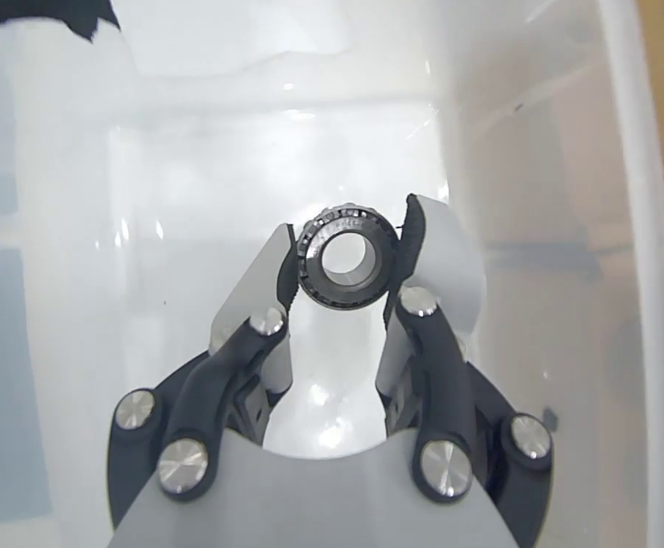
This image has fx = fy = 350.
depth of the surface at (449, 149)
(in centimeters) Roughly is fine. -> 18 cm
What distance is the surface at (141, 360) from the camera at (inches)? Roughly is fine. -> 7 in
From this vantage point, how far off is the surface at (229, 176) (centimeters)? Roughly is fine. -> 17 cm
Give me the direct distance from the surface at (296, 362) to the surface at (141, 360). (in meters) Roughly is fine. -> 0.07 m
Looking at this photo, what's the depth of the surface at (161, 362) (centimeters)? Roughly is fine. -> 17 cm
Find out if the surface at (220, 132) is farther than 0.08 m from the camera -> yes
